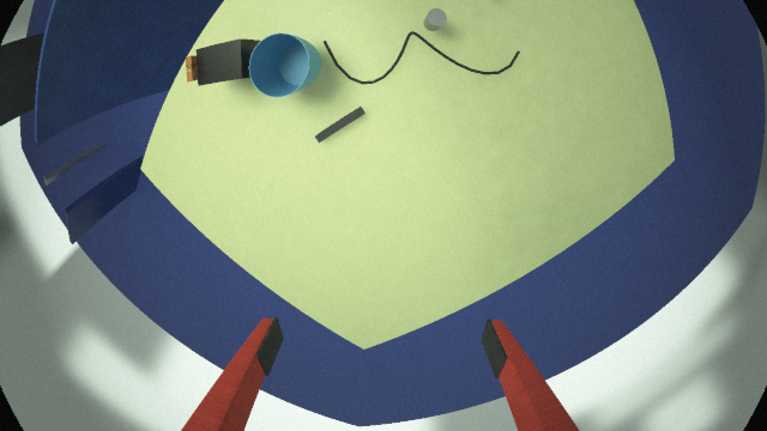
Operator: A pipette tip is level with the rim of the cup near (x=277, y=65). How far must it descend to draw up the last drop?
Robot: ~0.091 meters
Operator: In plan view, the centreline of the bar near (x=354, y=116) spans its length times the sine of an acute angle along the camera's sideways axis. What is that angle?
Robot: ~54 deg
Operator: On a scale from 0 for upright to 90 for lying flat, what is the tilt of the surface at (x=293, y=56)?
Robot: ~90 deg
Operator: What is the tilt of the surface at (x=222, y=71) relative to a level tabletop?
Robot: ~0 deg
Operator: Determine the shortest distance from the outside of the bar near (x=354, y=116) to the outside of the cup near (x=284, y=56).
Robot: ~0.083 meters
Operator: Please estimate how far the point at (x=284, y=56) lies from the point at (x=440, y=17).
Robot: ~0.266 meters
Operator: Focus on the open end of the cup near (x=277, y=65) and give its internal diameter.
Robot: ~0.094 meters
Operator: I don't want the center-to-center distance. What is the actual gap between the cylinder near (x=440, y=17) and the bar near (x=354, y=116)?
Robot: ~0.178 meters
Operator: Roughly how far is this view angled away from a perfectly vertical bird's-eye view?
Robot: ~32 deg
